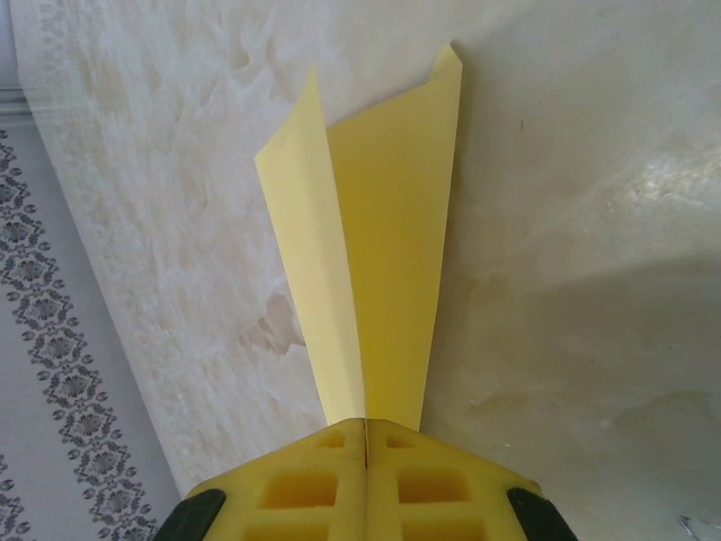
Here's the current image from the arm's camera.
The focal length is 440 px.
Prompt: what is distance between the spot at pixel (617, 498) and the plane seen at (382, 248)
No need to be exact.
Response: 8 cm

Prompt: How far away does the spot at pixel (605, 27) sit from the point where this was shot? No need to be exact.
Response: 7 cm

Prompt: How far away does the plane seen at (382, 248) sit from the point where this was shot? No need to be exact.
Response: 12 cm

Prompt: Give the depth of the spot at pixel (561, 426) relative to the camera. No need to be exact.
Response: 10 cm

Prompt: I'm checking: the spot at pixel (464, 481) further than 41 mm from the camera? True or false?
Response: true

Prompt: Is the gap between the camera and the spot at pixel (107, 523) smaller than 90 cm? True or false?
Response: true

